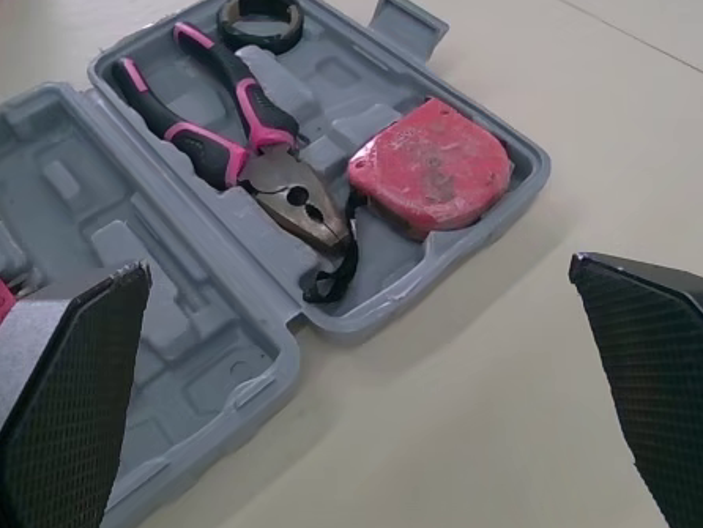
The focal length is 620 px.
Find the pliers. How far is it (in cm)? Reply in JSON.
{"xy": [287, 186], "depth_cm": 25.6}
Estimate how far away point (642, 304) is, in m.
0.082
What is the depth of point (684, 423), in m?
0.074
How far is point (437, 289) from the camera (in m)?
0.244
